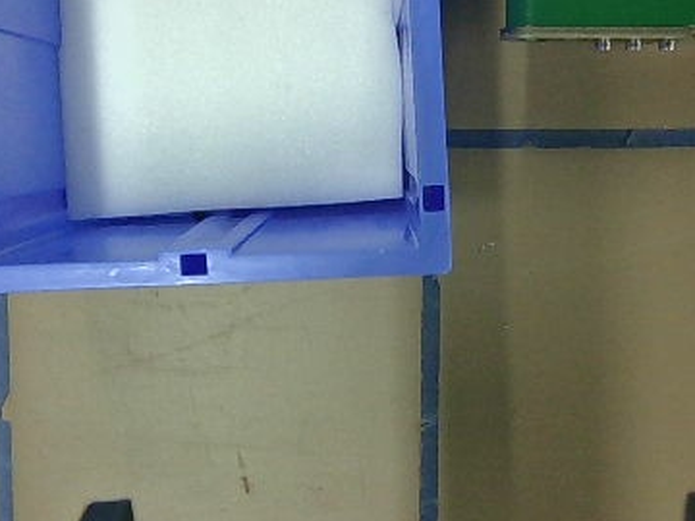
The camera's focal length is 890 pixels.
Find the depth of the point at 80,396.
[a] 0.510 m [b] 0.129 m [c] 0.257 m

a

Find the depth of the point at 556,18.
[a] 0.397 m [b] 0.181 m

a

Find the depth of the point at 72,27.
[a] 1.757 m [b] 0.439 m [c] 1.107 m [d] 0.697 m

b

